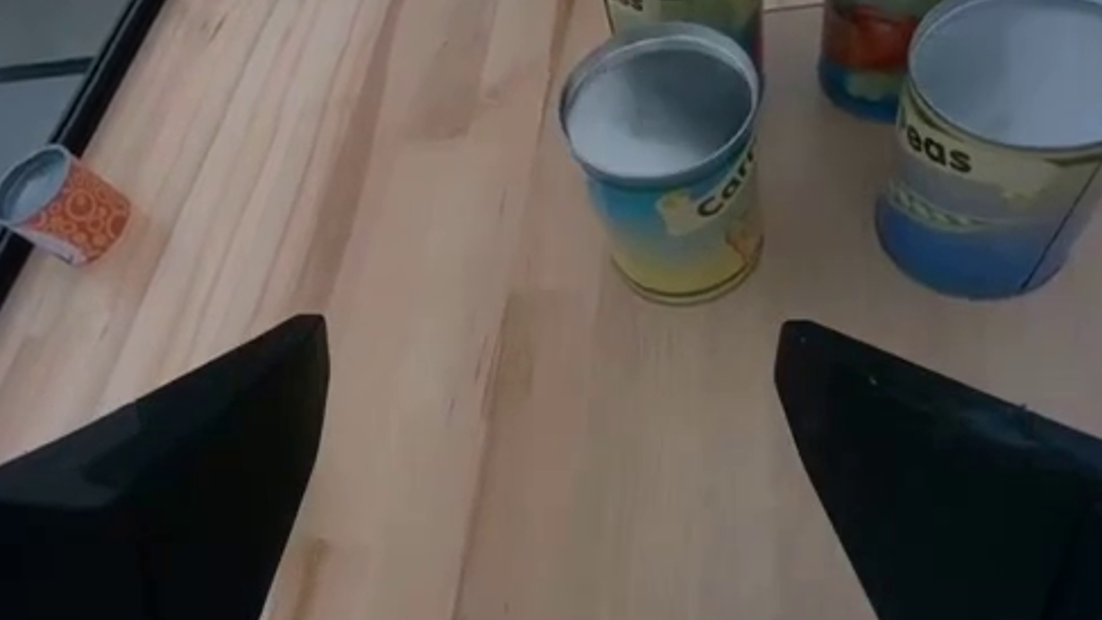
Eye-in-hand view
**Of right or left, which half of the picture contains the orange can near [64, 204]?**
left

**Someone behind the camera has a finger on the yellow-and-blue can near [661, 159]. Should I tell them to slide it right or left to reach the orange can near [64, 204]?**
left

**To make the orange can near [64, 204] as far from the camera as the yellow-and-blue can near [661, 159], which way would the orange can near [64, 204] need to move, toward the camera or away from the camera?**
toward the camera

